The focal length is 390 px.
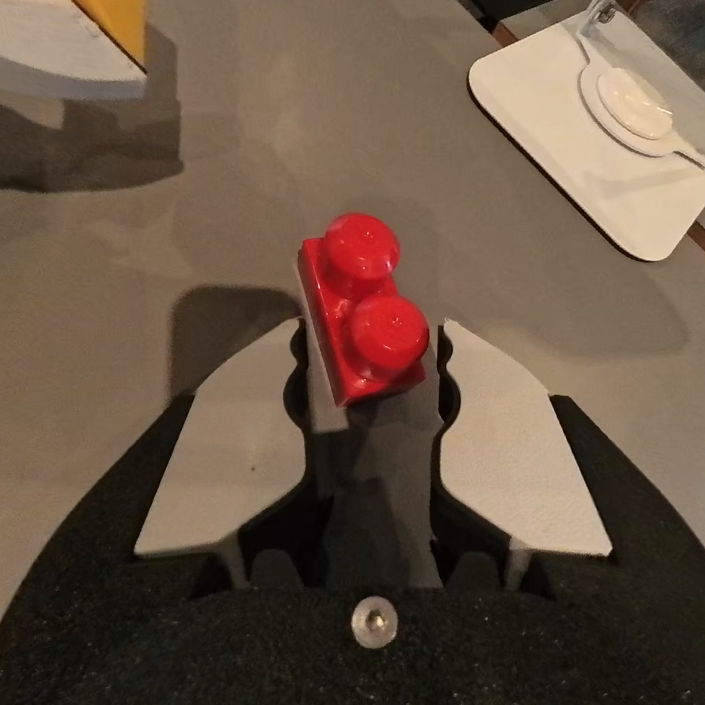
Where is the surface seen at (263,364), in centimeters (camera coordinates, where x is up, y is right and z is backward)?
(-0.3, -2.3, -10.4)

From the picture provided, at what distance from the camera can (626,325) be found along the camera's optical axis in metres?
0.201

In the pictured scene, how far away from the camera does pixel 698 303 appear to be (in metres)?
0.222

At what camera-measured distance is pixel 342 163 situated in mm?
191

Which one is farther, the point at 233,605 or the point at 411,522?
the point at 411,522

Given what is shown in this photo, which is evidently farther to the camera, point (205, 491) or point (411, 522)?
point (411, 522)

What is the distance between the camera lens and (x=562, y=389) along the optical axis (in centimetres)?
17.7

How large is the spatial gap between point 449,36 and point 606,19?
0.124 m

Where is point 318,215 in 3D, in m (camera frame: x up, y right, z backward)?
(0.061, -0.015, -0.177)

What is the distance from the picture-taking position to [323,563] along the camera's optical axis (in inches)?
5.11

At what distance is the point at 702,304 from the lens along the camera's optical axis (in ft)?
0.730

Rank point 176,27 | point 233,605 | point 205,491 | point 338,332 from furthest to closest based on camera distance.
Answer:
point 176,27, point 338,332, point 205,491, point 233,605

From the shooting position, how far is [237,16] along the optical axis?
0.206 m

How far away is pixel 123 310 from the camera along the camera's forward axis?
0.143 metres

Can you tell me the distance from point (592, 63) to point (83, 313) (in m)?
0.351

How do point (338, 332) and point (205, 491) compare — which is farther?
point (338, 332)

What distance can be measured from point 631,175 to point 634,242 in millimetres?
56

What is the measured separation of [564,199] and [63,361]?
0.255 metres

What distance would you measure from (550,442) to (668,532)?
2.3 cm

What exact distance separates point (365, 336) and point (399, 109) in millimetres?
162

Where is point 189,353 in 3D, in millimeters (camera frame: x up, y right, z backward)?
(-1, -58, -143)

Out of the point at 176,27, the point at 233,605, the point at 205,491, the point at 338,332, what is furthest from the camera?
the point at 176,27

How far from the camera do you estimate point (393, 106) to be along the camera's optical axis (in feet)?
0.700
